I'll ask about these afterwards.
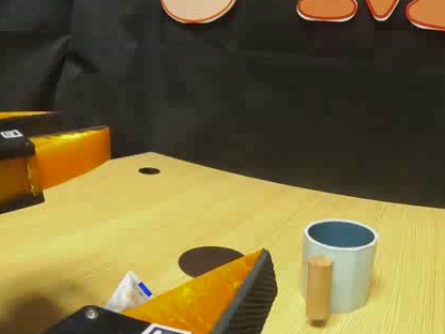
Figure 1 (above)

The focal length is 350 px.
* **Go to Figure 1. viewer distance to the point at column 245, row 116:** 31.2 inches
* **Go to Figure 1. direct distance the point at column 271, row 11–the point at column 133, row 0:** 16.6 inches
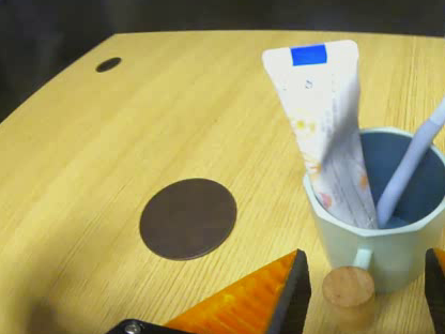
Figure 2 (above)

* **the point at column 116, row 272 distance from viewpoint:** 10.3 inches
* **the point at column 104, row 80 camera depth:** 21.3 inches
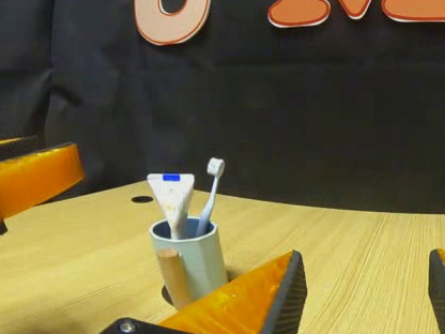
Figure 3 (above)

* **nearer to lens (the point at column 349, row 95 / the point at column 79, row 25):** the point at column 349, row 95
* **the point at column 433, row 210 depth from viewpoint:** 21.2 inches
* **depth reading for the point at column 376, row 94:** 20.5 inches
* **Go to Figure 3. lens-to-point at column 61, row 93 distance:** 34.1 inches
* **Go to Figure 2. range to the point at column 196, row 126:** 14.9 inches
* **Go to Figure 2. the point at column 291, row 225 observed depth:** 9.7 inches
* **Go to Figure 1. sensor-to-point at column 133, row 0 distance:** 33.4 inches
